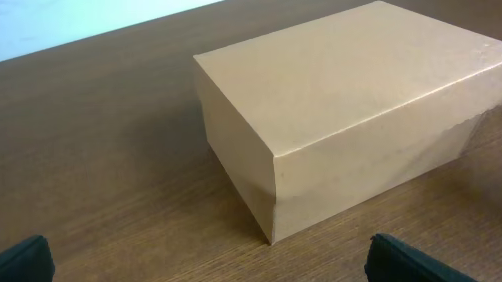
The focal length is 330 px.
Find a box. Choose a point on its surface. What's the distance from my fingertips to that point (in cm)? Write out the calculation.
Where the fingertips would meet: at (210, 251), depth ≈ 9.5 cm
Box: at (347, 99), depth ≈ 20.9 cm
Ahead = object depth − fingertip depth = 20.9 − 9.5 = 11.4 cm
Right of the fingertips ≈ 8.8 cm
Down from the fingertips ≈ -5.8 cm
Distance = √(ahead² + right² + down²) = √(11.4² + 8.8² + (-5.8)²) = 15.5 cm
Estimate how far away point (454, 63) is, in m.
0.219
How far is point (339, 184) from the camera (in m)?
0.234
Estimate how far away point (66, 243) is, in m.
0.269
